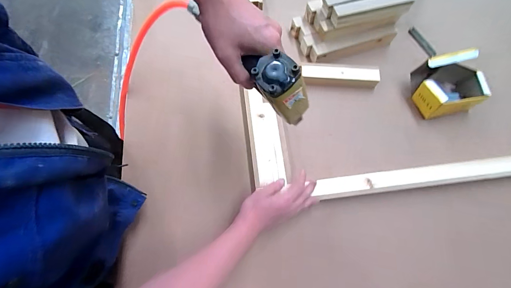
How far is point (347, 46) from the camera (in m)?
0.644
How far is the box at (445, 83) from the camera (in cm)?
59.5
